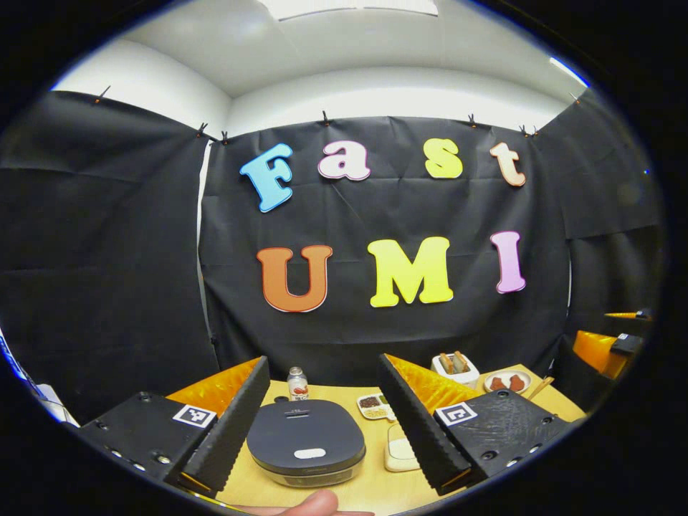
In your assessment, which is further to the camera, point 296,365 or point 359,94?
point 359,94

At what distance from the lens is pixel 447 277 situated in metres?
0.819

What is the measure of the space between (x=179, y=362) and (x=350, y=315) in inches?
29.79

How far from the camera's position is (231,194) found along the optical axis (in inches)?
36.75

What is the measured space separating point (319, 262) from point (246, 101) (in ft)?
4.744

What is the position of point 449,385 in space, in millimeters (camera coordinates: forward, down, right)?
(91, 73, 55)

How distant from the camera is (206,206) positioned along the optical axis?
92.7 cm

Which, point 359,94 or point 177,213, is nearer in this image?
point 177,213

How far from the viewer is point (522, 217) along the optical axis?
30.07 inches

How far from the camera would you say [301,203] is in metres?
0.909

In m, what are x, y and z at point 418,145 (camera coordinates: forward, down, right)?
(0.875, -0.566, 0.344)

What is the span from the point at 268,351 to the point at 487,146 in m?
1.440

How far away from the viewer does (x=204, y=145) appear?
88.1 centimetres

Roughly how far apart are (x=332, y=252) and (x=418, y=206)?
396mm

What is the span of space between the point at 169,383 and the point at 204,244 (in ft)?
2.406

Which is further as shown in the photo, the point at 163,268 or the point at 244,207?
the point at 244,207

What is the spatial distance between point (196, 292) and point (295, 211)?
59.5 centimetres

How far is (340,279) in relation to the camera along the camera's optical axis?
2.827 ft

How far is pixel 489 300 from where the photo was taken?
31.13 inches

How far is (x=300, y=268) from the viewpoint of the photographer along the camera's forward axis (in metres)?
0.889

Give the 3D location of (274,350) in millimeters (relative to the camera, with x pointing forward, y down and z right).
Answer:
(834, 432, -280)
